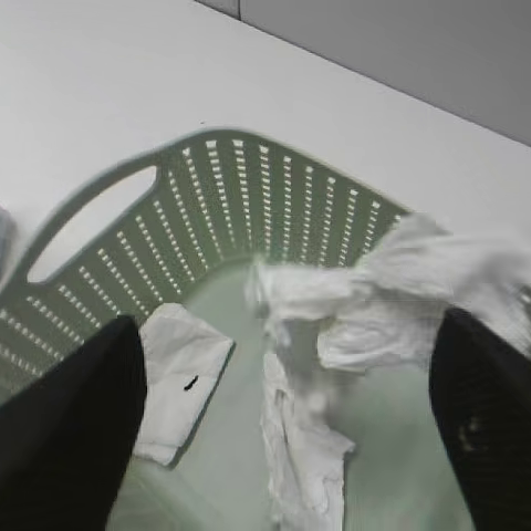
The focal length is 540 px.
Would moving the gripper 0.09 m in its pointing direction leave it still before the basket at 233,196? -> Yes
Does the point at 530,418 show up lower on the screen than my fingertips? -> Yes
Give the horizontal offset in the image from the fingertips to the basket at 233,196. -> Left: 2.4 cm
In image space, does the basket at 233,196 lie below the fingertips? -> No
